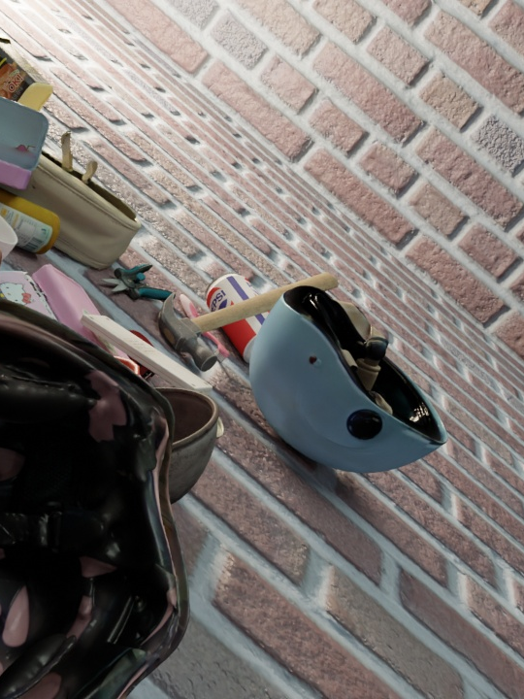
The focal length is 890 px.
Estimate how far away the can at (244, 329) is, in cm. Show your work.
Endpoints: (226, 273), (244, 360)
True size ≈ 12.6 cm
Apparent size = √((244 − 226)² + (360 − 273)²) = 89 px
Depth = focal length × true size / apparent size = 890 × 12.6 / 89 = 126.0 cm
